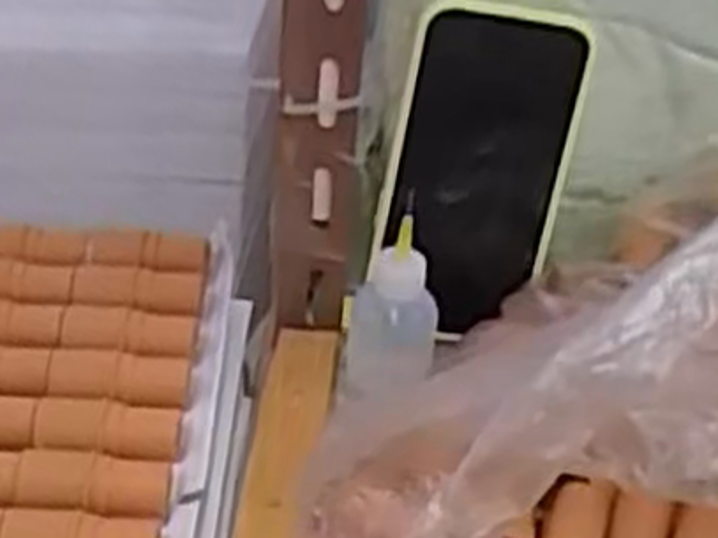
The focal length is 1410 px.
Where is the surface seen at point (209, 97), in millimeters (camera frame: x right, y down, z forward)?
(-75, -85, 704)

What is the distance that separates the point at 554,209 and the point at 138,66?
216 mm

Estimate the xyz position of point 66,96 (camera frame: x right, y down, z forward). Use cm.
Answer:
(-14.8, -8.7, 70.6)

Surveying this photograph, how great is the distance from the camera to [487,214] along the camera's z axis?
710 mm

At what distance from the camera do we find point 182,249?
632 millimetres

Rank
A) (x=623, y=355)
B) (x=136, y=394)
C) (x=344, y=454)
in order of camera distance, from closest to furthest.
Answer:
(x=623, y=355), (x=344, y=454), (x=136, y=394)

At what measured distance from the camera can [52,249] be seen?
637mm

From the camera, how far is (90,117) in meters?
0.71

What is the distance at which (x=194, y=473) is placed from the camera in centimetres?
53.2

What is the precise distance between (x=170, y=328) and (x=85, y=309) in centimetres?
4.0

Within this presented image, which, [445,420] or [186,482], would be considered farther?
[186,482]

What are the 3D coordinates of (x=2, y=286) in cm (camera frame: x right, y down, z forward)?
(-15.6, 0.8, 60.7)

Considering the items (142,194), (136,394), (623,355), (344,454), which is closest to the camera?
(623,355)

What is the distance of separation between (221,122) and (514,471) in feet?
1.09

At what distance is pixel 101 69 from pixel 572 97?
233 mm

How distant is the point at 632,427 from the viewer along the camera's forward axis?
1.470 feet

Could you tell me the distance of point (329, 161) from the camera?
0.57m

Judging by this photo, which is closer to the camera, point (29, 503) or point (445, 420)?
point (445, 420)

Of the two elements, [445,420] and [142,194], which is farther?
[142,194]

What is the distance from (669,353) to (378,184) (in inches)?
9.65

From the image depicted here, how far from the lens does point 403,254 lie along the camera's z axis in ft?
1.80

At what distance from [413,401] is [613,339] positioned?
0.09 metres

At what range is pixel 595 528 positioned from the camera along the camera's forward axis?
20.09 inches
